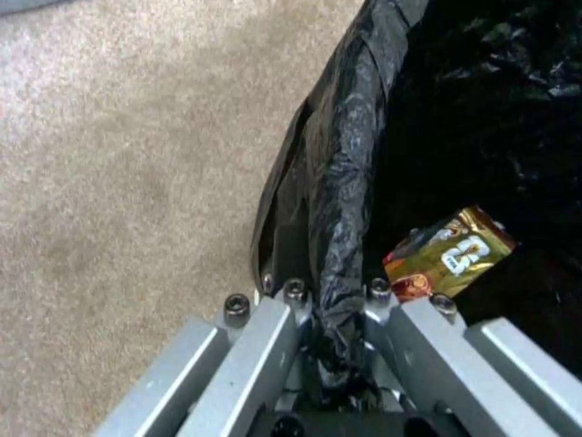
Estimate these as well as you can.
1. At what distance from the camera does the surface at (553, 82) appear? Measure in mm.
169
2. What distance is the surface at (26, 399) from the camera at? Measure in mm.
264
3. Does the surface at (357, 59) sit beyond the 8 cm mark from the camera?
yes
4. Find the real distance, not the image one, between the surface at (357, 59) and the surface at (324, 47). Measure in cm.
33.6
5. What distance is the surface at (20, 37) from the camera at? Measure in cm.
31.3
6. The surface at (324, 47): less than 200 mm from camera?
no
